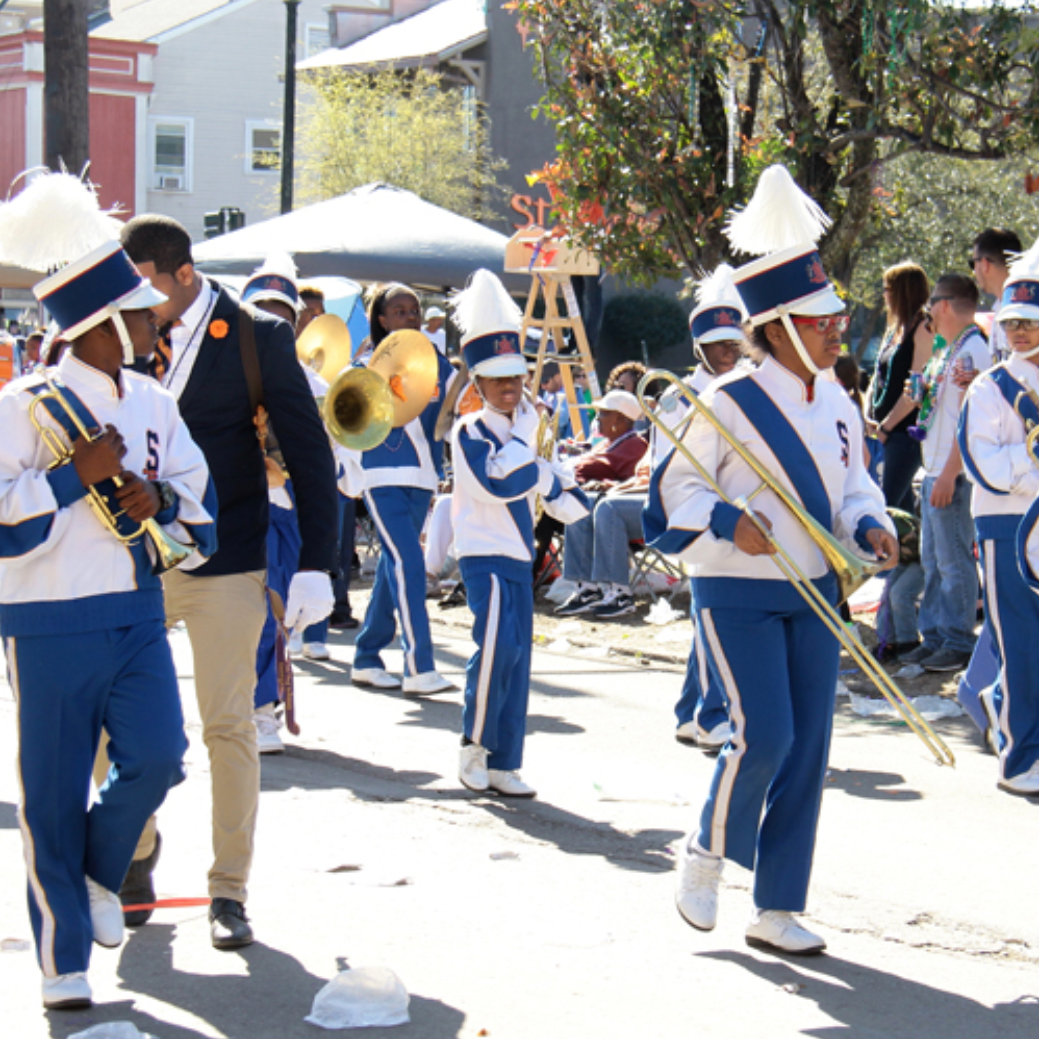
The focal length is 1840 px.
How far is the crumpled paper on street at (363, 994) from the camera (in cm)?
482.4
